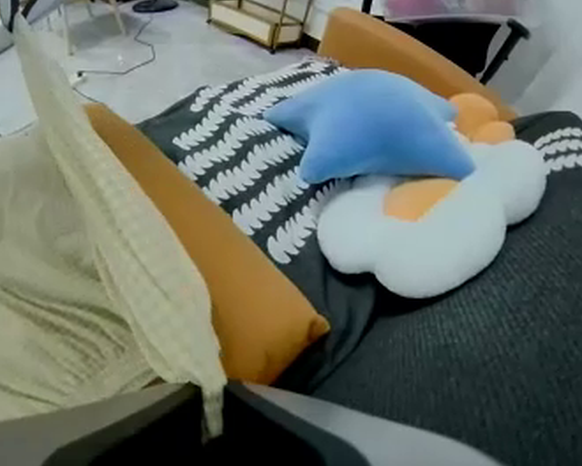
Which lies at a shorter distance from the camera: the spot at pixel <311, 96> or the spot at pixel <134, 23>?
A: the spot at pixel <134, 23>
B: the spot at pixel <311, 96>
B
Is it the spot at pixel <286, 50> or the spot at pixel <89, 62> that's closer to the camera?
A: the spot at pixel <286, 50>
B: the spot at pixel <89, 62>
B
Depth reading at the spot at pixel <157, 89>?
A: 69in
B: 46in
B
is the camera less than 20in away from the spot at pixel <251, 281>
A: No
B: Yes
B
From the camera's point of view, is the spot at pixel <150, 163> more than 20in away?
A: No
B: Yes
A
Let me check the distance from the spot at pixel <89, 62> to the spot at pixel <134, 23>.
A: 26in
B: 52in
A
